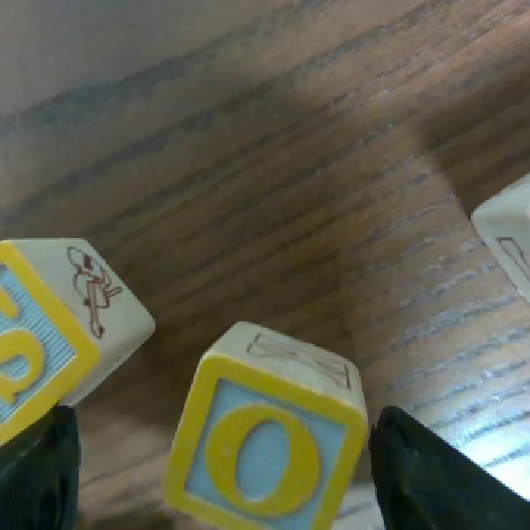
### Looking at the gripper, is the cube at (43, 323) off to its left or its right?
Looks like left.

